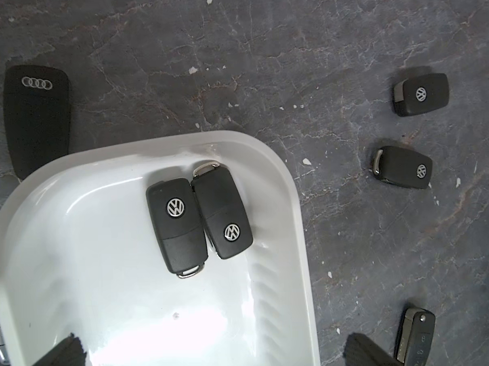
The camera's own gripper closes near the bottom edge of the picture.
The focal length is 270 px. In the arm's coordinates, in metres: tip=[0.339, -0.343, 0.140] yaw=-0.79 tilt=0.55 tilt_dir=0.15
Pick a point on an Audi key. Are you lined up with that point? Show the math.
Audi key: at (37, 116)
Spot straight below the gripper: (161, 267)
Error right in the picture: about -0.075 m
Error up in the picture: about 0.095 m
Picture right, in the arm's axes = (cos(yaw), sin(yaw)) = (cos(-0.79), sin(-0.79)) = (0.704, -0.710)
Picture up, in the arm's axes = (-sin(yaw), cos(yaw)) = (0.710, 0.704)
Move = error right * picture right + error up * picture up = -0.075 * (0.704, -0.710) + 0.095 * (0.710, 0.704) = (0.015, 0.120) m
Target = tip + move = (0.339, -0.343) + (0.015, 0.120) = (0.354, -0.223) m
Distance to move = sqrt(0.015^2 + 0.120^2) = 0.121 m
Lined up (within 0.02 m)? 0.121 >= 0.02, so no
